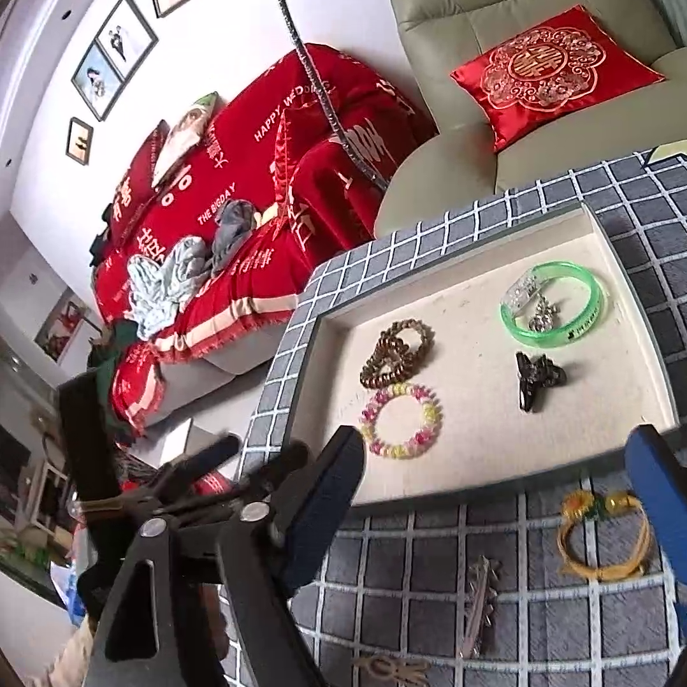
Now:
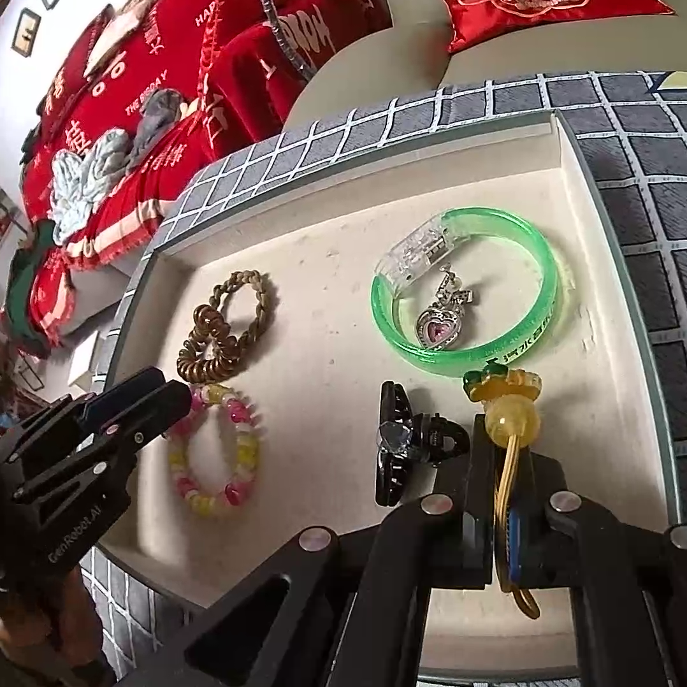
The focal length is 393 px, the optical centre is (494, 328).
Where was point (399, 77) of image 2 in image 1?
[464, 180]
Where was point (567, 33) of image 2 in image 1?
[585, 121]
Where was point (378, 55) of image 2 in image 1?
[437, 161]
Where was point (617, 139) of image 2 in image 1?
[623, 207]
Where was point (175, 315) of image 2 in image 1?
[340, 361]
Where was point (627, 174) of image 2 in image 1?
[631, 227]
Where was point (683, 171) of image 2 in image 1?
[665, 217]
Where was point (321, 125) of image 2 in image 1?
[424, 224]
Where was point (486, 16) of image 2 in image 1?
[518, 116]
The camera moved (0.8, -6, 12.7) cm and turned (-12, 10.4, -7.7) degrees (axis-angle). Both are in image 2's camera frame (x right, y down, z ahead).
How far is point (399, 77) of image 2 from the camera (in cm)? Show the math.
In image 1: (464, 180)
Lens distortion: too large to triangulate
Depth: about 47.1 cm
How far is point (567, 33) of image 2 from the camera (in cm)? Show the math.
In image 1: (585, 121)
Lens distortion: too large to triangulate
Depth: about 47.9 cm
